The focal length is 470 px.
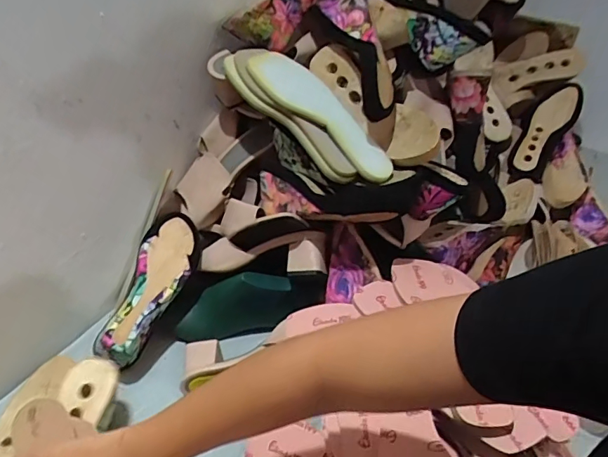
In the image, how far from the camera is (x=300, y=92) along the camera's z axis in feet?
2.068

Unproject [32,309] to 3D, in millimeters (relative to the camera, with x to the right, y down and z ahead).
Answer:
(-355, 105, 612)

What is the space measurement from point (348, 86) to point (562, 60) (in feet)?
1.879

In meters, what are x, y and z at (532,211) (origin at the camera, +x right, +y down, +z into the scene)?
(0.388, -0.028, 0.796)

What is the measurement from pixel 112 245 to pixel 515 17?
0.947 metres

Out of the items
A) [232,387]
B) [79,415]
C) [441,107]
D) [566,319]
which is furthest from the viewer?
[441,107]

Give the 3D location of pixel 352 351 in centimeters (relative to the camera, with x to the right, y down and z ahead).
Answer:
(3.4, 8.8, 33.5)

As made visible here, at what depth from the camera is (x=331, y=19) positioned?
0.692 metres

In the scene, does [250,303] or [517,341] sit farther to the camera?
[250,303]

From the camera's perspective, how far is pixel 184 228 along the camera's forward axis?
2.223ft

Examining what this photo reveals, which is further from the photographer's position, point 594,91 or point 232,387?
point 594,91

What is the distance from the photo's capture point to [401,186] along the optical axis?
0.612 meters

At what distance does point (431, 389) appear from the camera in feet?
0.976

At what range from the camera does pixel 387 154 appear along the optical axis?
63.3 cm

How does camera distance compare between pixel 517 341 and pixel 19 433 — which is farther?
pixel 19 433

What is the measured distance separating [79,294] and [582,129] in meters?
1.107

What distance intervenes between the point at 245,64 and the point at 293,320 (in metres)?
0.348

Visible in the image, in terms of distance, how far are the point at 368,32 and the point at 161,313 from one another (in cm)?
47.7

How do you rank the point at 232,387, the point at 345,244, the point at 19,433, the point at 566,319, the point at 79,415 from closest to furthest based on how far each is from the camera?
the point at 566,319 → the point at 232,387 → the point at 19,433 → the point at 79,415 → the point at 345,244

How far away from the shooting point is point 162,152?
701 mm

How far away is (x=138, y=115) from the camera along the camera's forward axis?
25.37 inches

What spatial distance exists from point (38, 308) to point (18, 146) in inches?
8.67

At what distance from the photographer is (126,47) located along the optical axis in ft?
1.917
